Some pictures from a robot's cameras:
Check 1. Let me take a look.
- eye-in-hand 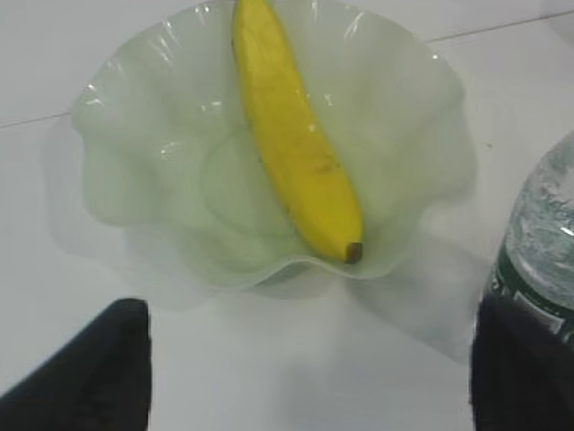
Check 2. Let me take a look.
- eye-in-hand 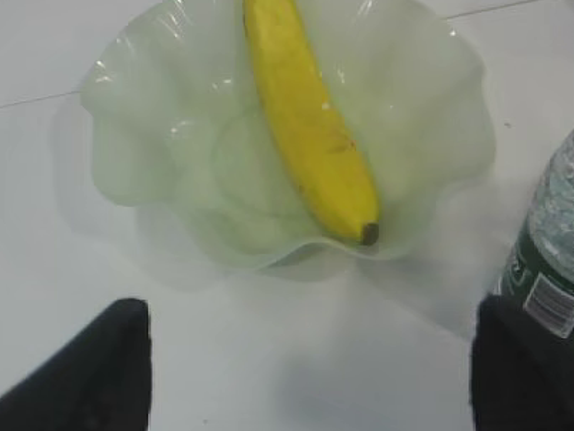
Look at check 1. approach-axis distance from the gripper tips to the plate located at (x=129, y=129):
28 centimeters.
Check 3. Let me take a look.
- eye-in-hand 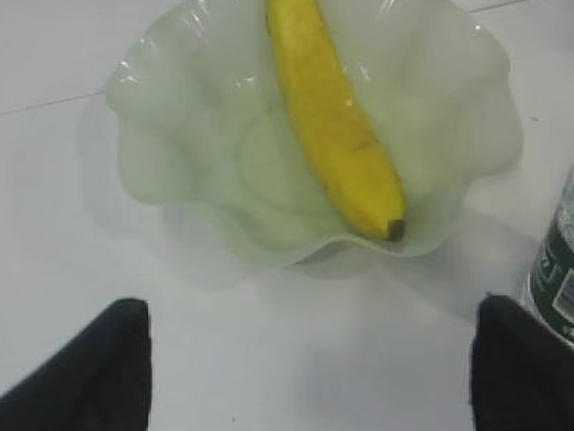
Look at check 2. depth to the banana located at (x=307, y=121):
38 centimeters.
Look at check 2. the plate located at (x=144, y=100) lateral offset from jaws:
9 centimeters left.
